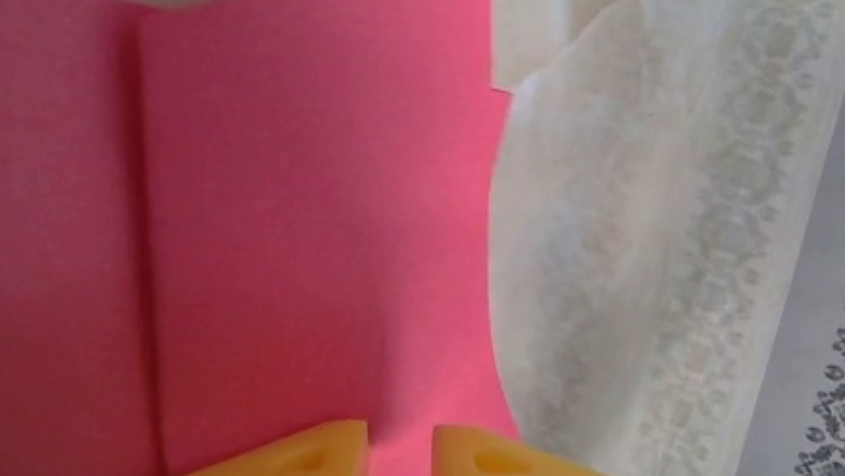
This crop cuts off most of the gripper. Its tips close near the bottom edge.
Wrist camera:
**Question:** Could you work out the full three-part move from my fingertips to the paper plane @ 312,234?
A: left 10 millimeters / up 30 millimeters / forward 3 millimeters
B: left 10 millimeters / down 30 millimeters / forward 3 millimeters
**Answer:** A

